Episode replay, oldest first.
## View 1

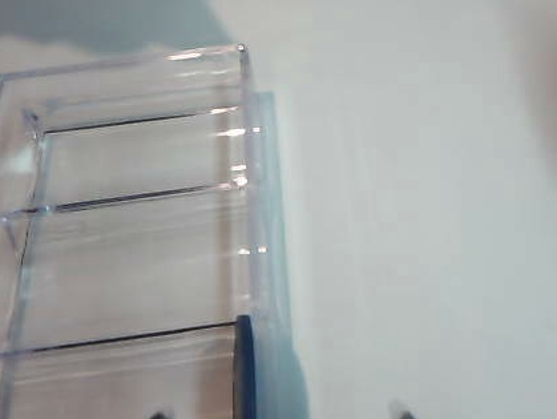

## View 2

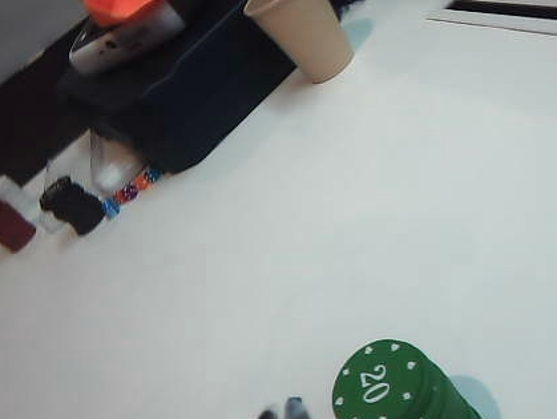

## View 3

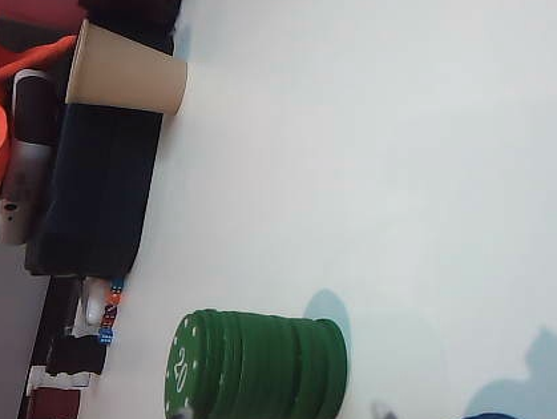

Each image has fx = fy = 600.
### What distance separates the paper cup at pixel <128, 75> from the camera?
~53.6 cm.

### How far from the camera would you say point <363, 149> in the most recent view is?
~23.4 cm.

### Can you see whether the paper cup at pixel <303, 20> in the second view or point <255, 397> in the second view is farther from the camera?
The paper cup at pixel <303, 20> in the second view.

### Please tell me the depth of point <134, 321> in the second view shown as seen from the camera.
~47.9 cm.

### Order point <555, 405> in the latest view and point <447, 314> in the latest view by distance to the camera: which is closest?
Point <555, 405> in the latest view.

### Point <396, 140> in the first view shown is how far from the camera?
~18.3 cm.

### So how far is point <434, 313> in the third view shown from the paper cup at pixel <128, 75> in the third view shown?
~42.5 cm.

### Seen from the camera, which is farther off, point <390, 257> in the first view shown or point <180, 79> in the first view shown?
Point <180, 79> in the first view shown.

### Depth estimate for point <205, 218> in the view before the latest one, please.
~52.3 cm.

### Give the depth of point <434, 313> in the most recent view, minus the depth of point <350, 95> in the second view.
-34.1 cm.

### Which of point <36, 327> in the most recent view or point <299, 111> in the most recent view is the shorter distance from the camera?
Point <299, 111> in the most recent view.

